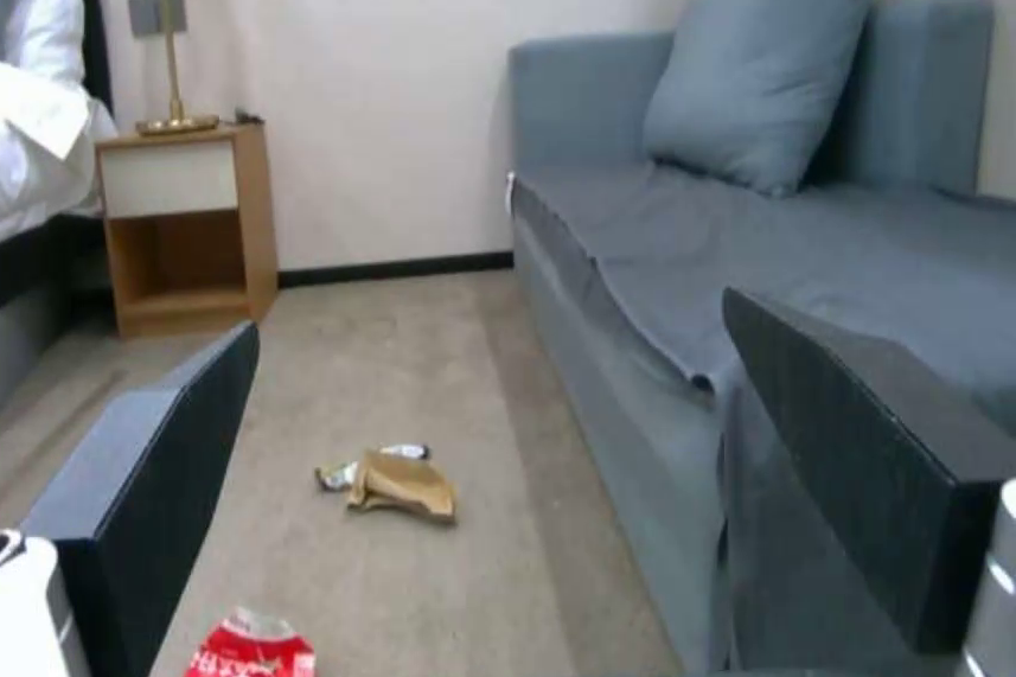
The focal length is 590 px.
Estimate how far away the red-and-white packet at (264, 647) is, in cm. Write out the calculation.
True size ≈ 14.0 cm
Opposite edges: (199, 647), (312, 647)
Apparent size = 312 − 199 = 113 px
Distance = focal length × true size ÷ apparent size = 590 × 14.0 ÷ 113 = 73.1 cm
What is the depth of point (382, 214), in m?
2.006
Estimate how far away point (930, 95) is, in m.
1.060
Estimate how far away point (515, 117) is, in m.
1.828
